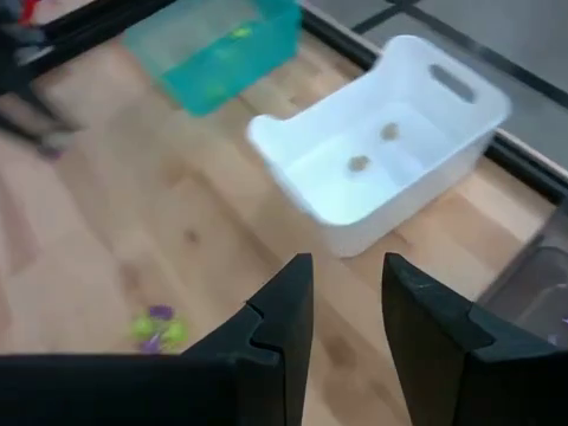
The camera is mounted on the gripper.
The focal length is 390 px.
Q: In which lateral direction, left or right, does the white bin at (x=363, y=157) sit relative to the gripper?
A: To grasp the white bin at (x=363, y=157), the jaws have to slide right.
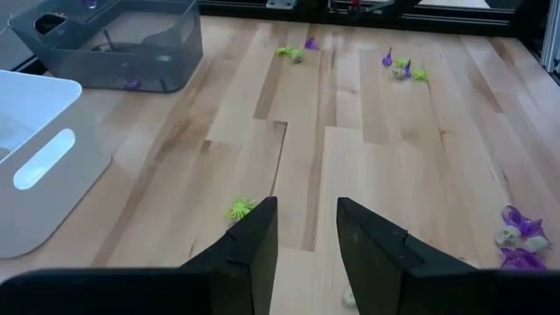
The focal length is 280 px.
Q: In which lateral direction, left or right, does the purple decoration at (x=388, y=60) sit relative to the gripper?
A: To grasp the purple decoration at (x=388, y=60), the jaws have to slide right.
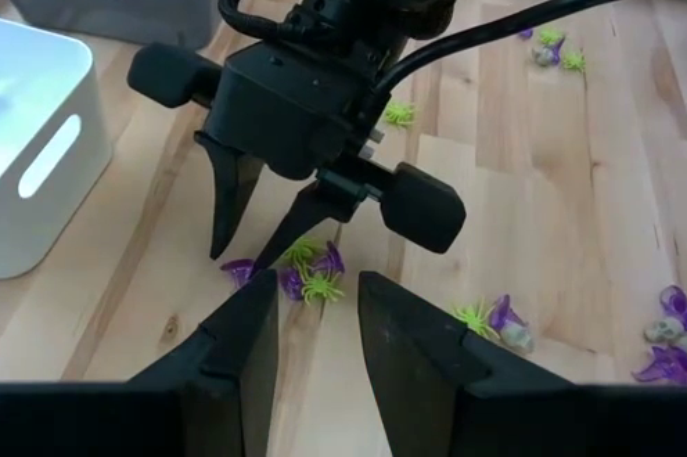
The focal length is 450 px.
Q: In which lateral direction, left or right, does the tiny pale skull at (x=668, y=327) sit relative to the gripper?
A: To grasp the tiny pale skull at (x=668, y=327), the jaws have to slide right.
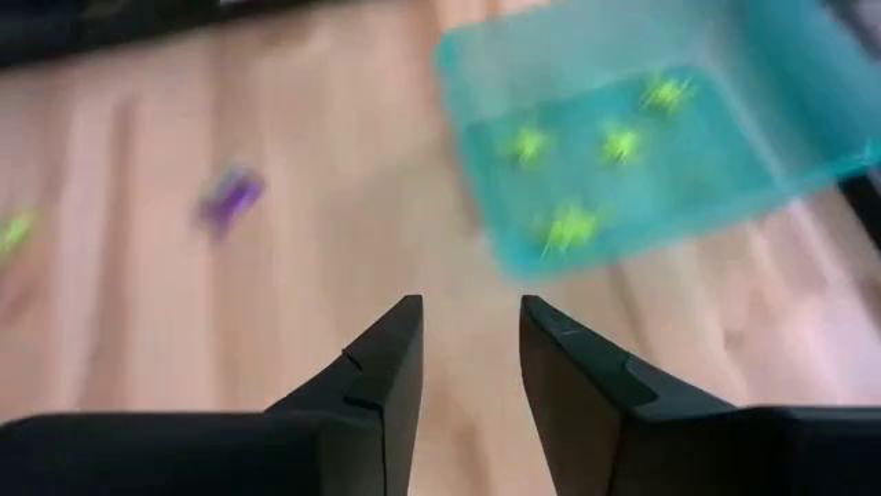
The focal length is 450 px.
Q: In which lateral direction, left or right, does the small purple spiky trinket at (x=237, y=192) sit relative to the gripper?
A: To grasp the small purple spiky trinket at (x=237, y=192), the jaws have to slide left.
